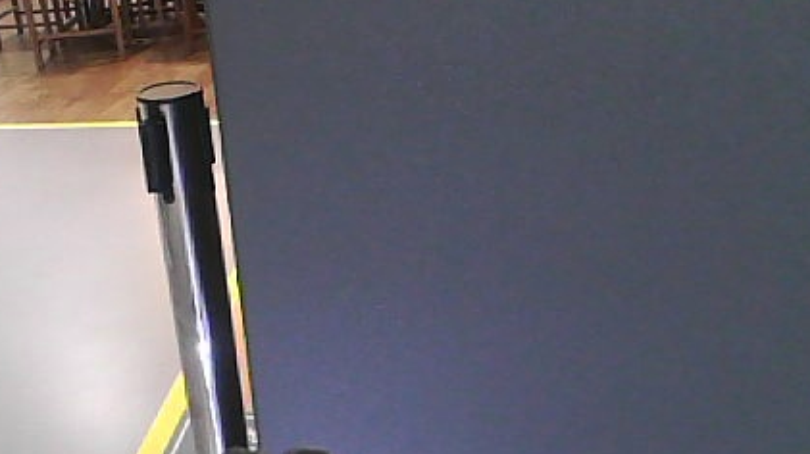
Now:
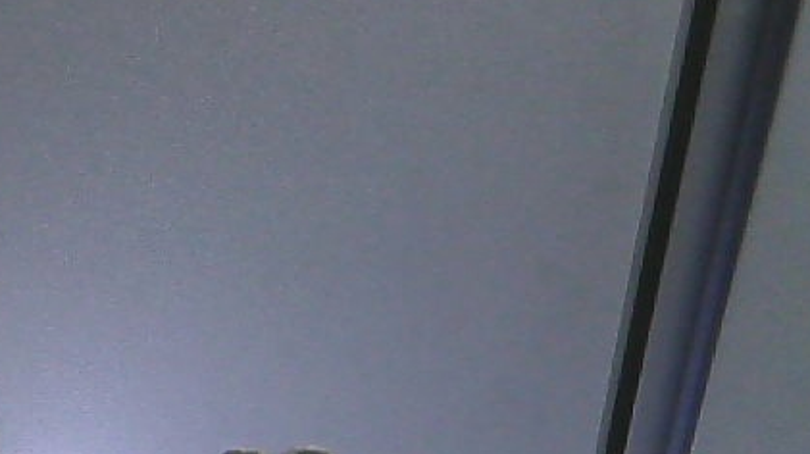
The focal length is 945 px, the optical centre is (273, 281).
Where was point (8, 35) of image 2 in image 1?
[303, 214]
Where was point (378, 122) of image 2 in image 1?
[683, 295]
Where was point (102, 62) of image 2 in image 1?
[392, 237]
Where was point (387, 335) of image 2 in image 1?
out of view
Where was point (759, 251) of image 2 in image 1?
out of view
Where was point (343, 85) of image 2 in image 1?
[645, 259]
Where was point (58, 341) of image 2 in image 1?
out of view
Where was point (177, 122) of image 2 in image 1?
[465, 292]
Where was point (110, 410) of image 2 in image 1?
out of view
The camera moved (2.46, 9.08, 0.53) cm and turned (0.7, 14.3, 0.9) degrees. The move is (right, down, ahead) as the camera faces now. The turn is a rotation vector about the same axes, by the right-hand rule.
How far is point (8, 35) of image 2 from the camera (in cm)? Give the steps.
Match in image 1: (303, 214)
Lens distortion: small
Without the rotation = (303, 214) rotated by (-0.7, -14.3, -0.9) degrees = (63, 226)
Disparity in y = 226 − 35 = 191 px
Pixels from centre = 226 − 281 = -55 px
Depth = (focal length × move down − pixels from centre × move ahead) / disparity = (945 × 9.08 − (-55) × 0.53) / 191 = (8580.6 − (-29.15)) / 191 = 8609.75 / 191 = 45.1 cm
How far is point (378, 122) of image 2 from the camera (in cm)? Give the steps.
Match in image 1: (683, 295)
Lens distortion: small
Without the rotation = (683, 295) rotated by (-0.7, -14.3, -0.9) degrees = (426, 301)
Disparity in y = 301 − 122 = 179 px
Pixels from centre = 301 − 281 = 20 px
Depth = (focal length × move down − pixels from centre × move ahead) / disparity = (945 × 9.08 − 20 × 0.53) / 179 = (8580.6 − 10.6) / 179 = 8570 / 179 = 47.9 cm
